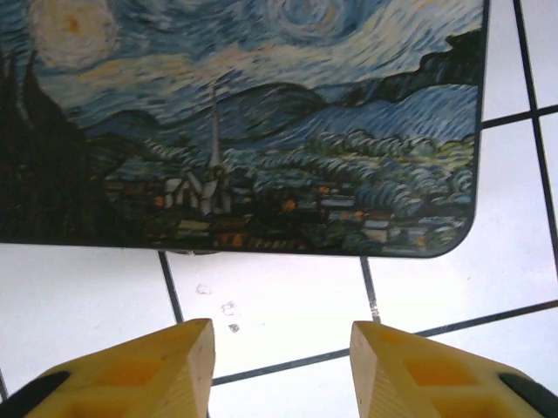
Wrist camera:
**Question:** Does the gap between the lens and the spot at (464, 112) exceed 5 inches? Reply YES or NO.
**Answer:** NO

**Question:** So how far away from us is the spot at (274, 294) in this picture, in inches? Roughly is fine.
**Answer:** 7 inches

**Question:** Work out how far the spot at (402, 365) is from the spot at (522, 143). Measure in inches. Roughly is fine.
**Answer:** 6 inches

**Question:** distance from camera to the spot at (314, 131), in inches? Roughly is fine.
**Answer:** 4 inches

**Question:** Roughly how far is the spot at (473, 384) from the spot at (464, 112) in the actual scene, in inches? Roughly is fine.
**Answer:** 3 inches

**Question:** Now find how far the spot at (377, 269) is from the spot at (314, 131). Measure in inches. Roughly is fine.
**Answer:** 4 inches

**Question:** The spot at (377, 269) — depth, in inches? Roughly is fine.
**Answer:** 7 inches

